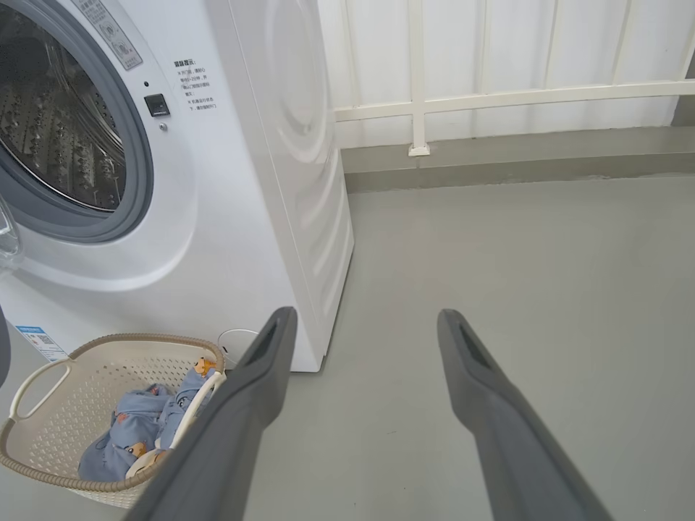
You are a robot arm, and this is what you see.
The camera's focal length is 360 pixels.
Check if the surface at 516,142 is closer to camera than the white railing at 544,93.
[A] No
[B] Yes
A
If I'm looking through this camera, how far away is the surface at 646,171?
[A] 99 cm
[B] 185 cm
A
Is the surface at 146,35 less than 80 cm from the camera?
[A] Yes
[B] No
A
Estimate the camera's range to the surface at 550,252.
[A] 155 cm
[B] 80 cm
B
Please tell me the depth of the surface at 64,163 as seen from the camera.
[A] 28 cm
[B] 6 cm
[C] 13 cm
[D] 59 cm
D
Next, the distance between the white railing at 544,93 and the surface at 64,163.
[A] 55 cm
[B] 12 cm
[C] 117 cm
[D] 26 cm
C
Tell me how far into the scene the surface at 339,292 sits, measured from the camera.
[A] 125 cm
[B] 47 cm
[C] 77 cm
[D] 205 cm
C
